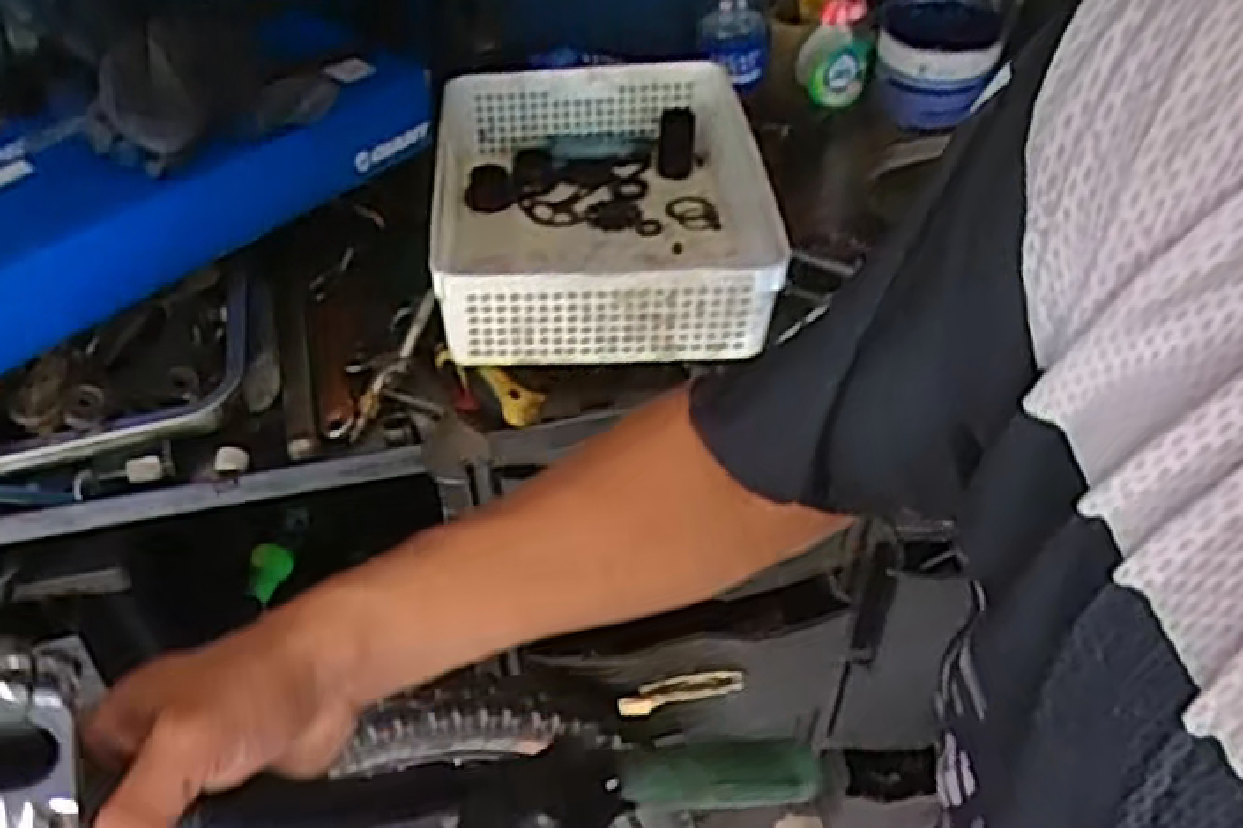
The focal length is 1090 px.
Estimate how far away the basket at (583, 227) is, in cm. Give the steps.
Endpoints: (428, 231), (787, 233)
Physical size ~ 29.4 cm
Apparent size = sqrt((787 - 428)**2 + (233 - 231)**2) = 359 px
Depth = focal length * physical size / apparent size = 1090 * 29.4 / 359 = 89.3 cm
